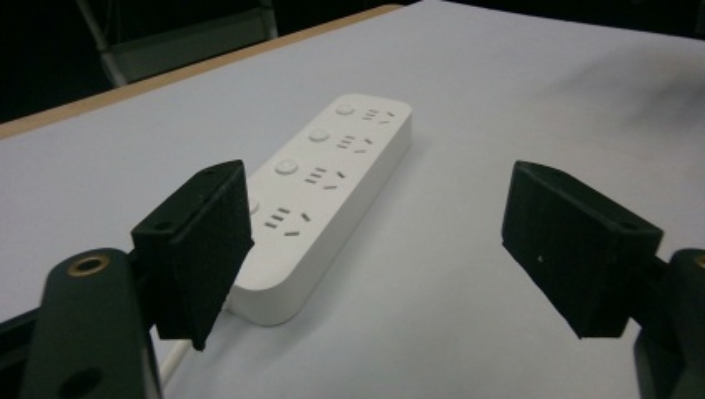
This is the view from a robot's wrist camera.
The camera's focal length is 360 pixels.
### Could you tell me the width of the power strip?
The power strip: about 7.5 cm.

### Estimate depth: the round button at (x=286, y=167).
It's 23.9 cm away.

